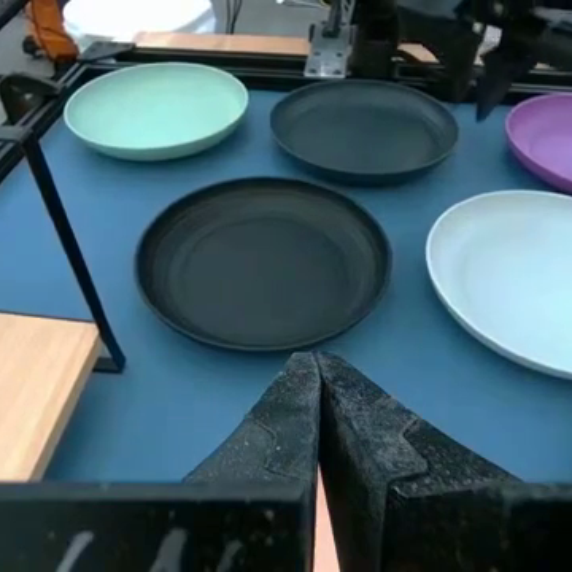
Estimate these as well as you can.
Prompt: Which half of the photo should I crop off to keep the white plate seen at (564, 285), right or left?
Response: left

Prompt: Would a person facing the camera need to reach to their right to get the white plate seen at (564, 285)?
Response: no

